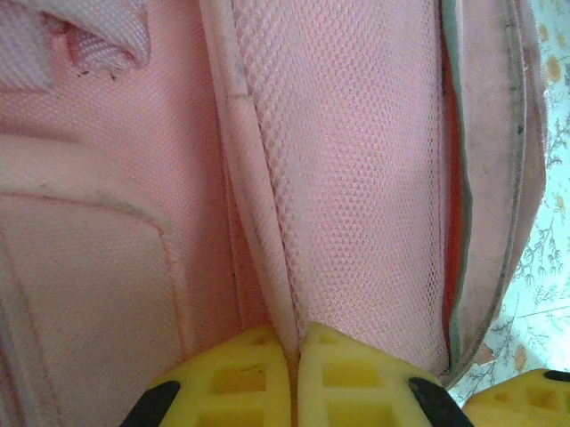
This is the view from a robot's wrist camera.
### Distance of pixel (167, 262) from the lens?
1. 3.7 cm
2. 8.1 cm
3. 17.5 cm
2. 8.1 cm

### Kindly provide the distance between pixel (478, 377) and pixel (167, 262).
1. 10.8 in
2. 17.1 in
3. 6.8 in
1. 10.8 in

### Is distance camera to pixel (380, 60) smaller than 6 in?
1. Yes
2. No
1. Yes

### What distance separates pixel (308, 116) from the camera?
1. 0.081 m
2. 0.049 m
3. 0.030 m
1. 0.081 m

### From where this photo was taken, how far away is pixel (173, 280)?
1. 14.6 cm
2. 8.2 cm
2. 8.2 cm

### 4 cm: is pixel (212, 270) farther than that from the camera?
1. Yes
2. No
1. Yes

